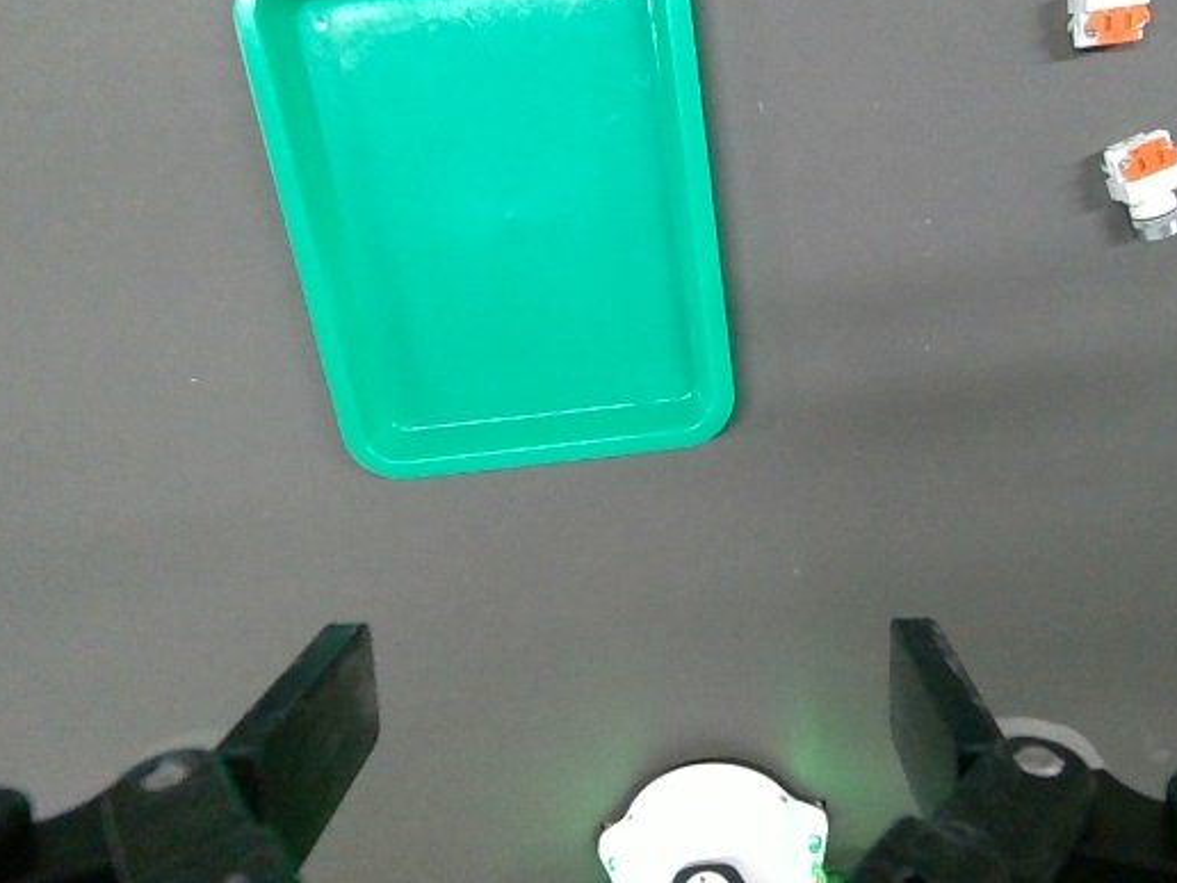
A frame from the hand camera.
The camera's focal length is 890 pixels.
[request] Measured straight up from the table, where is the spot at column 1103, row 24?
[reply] 2.6 cm
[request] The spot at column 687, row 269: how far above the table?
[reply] 1.7 cm
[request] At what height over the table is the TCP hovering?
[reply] 43.4 cm
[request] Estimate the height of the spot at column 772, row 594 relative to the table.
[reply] 0.0 cm
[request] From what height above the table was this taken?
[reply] 57.2 cm
